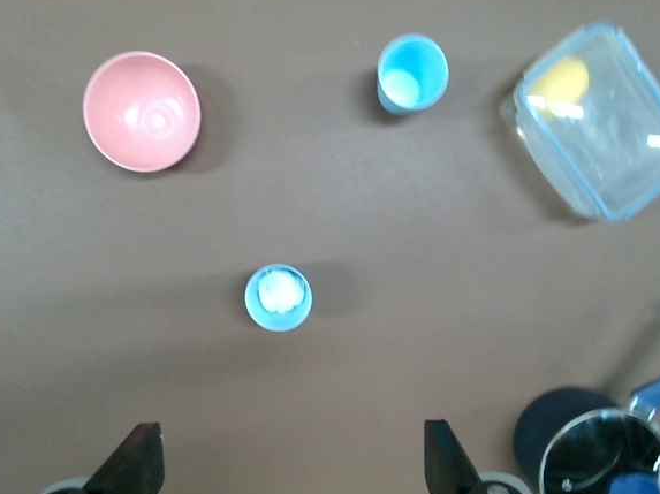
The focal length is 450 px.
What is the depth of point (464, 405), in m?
0.614
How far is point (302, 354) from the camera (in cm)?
60.3
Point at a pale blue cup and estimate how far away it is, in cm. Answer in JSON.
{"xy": [411, 63], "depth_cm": 53.6}
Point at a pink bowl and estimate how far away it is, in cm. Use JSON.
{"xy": [141, 101], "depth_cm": 54.4}
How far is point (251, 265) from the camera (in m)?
0.588
